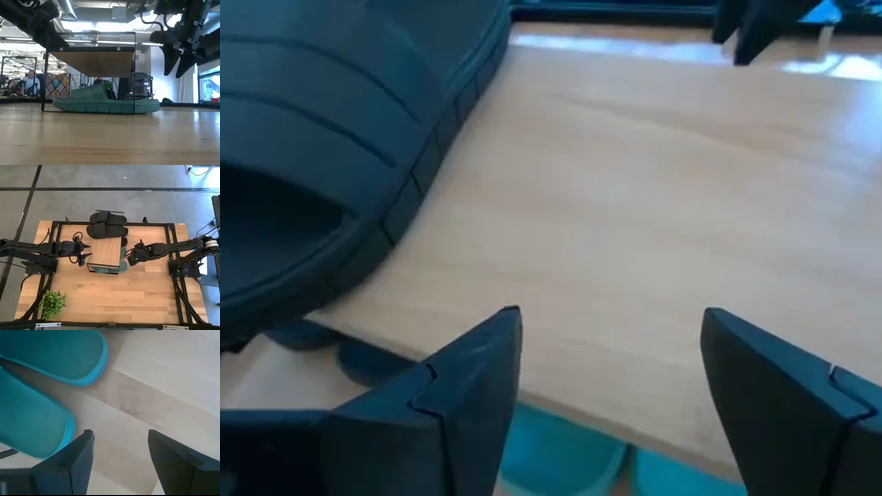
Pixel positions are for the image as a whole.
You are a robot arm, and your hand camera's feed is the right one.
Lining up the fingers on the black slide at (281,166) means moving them 101 mm left and 34 mm up.
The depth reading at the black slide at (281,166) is 137 mm.
